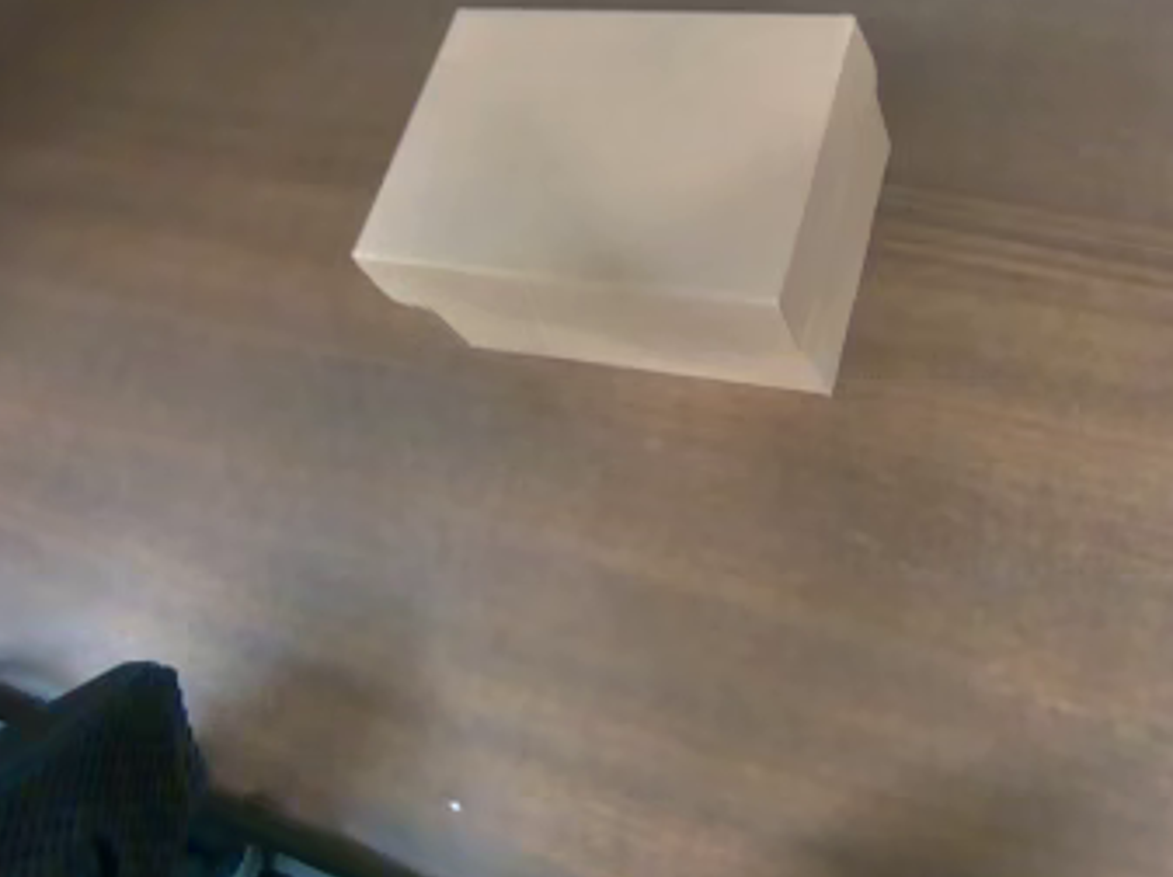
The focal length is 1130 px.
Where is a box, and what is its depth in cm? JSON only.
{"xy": [624, 207], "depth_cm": 45.4}
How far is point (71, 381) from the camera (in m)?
0.64
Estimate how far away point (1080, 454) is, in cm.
46.4
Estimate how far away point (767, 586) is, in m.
0.47
